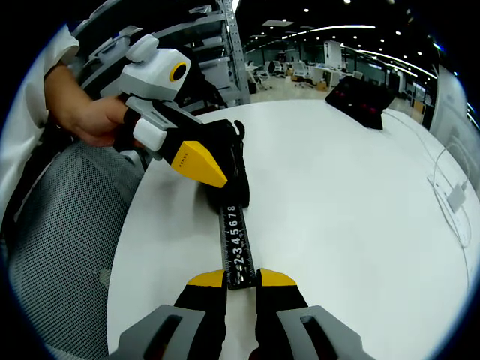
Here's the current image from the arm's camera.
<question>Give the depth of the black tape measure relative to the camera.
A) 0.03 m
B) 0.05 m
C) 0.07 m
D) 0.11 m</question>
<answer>D</answer>
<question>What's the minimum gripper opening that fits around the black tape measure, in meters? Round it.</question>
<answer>0.02 m</answer>
